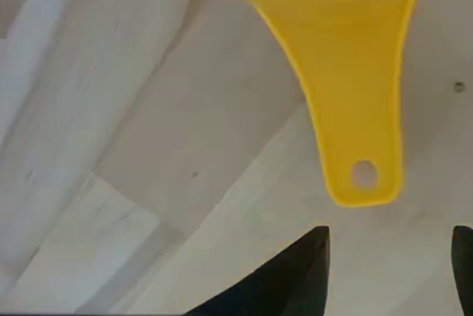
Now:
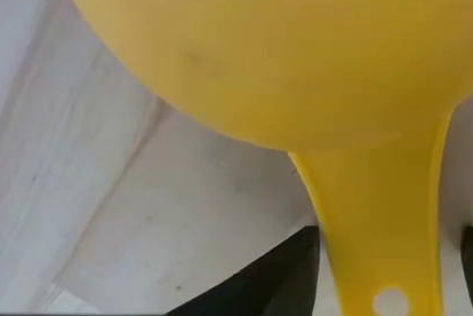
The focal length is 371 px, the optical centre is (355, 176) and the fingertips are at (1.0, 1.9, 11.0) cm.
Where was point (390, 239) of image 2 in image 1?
[360, 120]
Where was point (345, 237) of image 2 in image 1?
[326, 114]
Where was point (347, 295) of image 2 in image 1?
[329, 162]
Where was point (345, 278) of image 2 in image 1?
[327, 147]
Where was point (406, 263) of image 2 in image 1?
[373, 139]
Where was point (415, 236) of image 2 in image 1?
[381, 116]
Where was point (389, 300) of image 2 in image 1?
[361, 168]
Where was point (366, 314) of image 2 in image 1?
[344, 178]
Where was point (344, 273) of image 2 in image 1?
[326, 142]
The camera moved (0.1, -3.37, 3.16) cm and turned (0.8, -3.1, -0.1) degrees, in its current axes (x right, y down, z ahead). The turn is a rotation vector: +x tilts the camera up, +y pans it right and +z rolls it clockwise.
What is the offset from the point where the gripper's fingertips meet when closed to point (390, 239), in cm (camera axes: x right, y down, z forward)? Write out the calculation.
In image 1: (360, 120)
Lens distortion: small
Without the rotation = (360, 120) rotated by (-0.8, 3.1, 0.1) degrees = (380, 125)
Disparity in y = 125 - 239 = -114 px
Pixels from centre = 125 - 176 = -51 px
Depth = (focal length · move down - pixels from centre · move ahead) / disparity = (371 · (-3.37) - (-51) · 3.16) / (-114) = (-1250.27 - (-161.16)) / (-114) = -1089.11 / (-114) = 9.6 cm
Right of the camera = (x - centre x) · depth / focal length = (390 - 355) · 9.6 / 371 = 0.9 cm
Down from the camera = (y - centre y) · depth / focal length = (239 - 176) · 9.6 / 371 = 1.6 cm
Offset = (right, down, depth) - fingertips = (0.9, 1.6, 9.6) - (1.0, 1.9, 11.0) = (-0.1, -0.3, -1.4) cm
Between the fingers? yes
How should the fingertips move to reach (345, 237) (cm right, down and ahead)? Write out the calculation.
In image 1: (326, 114)
Lens distortion: small
Without the rotation = (326, 114) rotated by (-0.8, 3.1, 0.1) degrees = (346, 119)
Disparity in y = 119 - 237 = -118 px
Pixels from centre = 119 - 176 = -57 px
Depth = (focal length · move down - pixels from centre · move ahead) / disparity = (371 · (-3.37) - (-57) · 3.16) / (-118) = (-1250.27 - (-180.12)) / (-118) = -1070.15 / (-118) = 9.1 cm
Right of the camera = (x - centre x) · depth / focal length = (345 - 355) · 9.1 / 371 = -0.2 cm
Down from the camera = (y - centre y) · depth / focal length = (237 - 176) · 9.1 / 371 = 1.5 cm
Offset = (right, down, depth) - fingertips = (-0.2, 1.5, 9.1) - (1.0, 1.9, 11.0) = (-1.2, -0.4, -1.9) cm
Between the fingers? maybe
